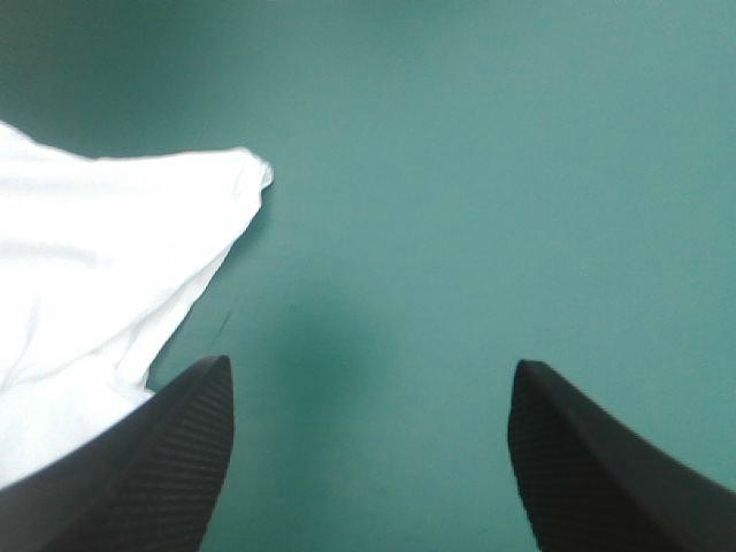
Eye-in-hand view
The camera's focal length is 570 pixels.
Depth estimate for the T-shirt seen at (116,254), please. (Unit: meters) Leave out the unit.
0.317
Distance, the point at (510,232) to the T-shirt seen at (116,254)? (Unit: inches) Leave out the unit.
9.1
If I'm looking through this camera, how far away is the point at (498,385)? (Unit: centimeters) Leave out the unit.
33.7
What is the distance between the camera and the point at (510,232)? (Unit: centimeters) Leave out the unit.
35.1
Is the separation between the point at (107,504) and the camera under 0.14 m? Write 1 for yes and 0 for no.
1
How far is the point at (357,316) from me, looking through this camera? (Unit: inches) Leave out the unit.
13.1
